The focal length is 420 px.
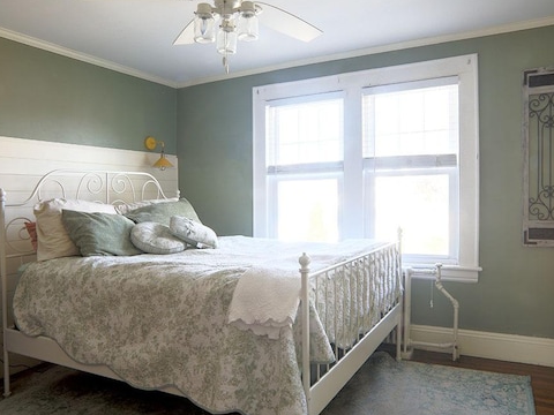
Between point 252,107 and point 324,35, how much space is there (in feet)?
3.63

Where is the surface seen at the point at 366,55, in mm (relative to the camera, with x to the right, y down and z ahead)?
(739, -1251, 3395)

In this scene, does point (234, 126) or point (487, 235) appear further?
point (234, 126)

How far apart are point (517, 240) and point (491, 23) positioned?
5.05ft

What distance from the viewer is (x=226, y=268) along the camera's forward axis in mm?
2026

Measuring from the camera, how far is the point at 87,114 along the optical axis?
3.58 m

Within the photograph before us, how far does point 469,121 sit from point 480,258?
1.02 meters

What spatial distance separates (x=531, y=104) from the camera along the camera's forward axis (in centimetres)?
282

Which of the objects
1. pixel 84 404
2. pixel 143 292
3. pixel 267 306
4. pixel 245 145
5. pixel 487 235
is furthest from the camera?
pixel 245 145

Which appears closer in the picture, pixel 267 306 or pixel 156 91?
pixel 267 306

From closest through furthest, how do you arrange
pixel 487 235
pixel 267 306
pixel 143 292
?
pixel 267 306
pixel 143 292
pixel 487 235

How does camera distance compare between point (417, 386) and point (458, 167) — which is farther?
point (458, 167)

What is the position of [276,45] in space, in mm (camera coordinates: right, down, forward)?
(-2, -1278, 3281)

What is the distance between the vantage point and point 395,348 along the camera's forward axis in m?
3.17

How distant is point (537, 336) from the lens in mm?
2847

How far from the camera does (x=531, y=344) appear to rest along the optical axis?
286cm

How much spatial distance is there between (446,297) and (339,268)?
5.08ft

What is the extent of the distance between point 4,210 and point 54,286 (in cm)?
71

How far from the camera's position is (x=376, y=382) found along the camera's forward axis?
2.62 metres

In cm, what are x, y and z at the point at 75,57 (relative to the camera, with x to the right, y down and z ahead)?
(-163, -123, 347)

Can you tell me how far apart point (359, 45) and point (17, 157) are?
2.70m

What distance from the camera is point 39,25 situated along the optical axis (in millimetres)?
2941

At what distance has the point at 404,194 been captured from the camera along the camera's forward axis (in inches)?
130
